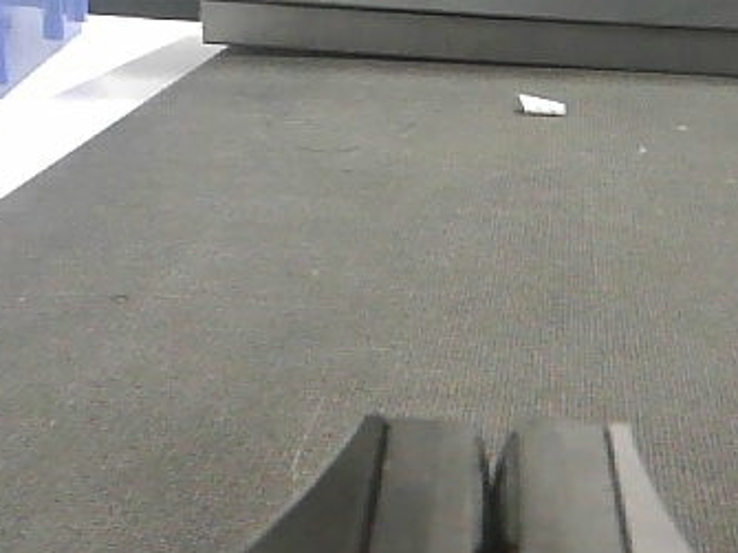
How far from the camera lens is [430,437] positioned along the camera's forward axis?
10.8cm

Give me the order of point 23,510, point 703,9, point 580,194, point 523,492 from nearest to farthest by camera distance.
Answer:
point 523,492 → point 23,510 → point 580,194 → point 703,9

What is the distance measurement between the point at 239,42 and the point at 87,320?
51.9cm

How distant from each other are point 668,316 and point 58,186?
36.6 centimetres

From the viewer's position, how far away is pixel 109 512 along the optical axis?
0.352 m

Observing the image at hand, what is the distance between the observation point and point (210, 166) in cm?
68.1

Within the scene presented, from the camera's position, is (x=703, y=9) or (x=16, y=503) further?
(x=703, y=9)

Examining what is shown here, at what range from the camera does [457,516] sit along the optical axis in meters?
0.094

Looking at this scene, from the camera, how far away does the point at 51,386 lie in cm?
42.8

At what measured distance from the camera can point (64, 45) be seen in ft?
3.540

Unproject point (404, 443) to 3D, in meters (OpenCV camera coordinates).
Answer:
(0.004, 0.016, 0.107)

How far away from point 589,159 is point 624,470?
1.997 ft

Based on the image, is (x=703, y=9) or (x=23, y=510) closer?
(x=23, y=510)

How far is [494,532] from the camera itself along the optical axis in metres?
0.093

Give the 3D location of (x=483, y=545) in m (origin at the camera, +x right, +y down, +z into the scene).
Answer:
(0.010, 0.022, 0.090)

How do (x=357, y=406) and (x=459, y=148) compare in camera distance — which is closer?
(x=357, y=406)

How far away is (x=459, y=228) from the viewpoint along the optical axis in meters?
0.580

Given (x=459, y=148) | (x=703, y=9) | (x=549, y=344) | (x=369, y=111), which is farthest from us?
(x=703, y=9)

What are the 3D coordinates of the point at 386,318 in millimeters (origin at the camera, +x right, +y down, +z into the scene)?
(8, 18, 479)

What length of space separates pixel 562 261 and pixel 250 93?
0.376m

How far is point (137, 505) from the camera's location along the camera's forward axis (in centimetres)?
35.5

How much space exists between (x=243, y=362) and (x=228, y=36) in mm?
567

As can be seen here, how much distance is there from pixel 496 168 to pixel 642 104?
0.657 ft
